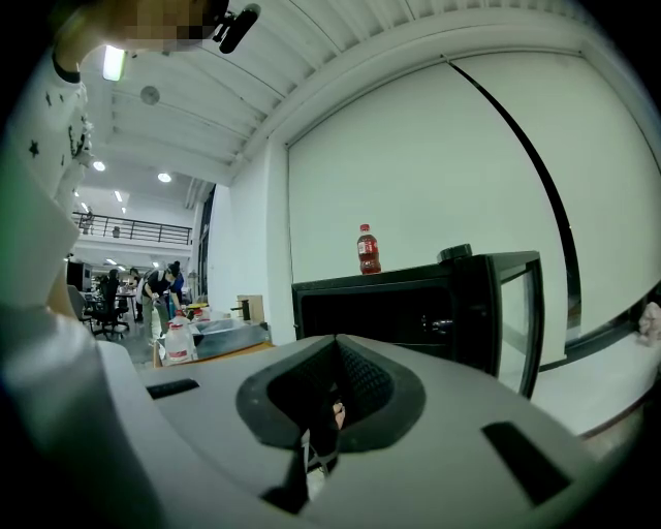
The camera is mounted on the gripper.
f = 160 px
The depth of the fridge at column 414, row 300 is 11 inches.
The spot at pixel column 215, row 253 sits 88 inches from the camera.
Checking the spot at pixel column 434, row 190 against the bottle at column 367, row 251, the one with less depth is the bottle at column 367, row 251.
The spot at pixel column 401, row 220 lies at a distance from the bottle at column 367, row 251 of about 19 inches.
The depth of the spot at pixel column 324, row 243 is 44 inches.
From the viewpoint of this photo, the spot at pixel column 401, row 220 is 31 inches away.
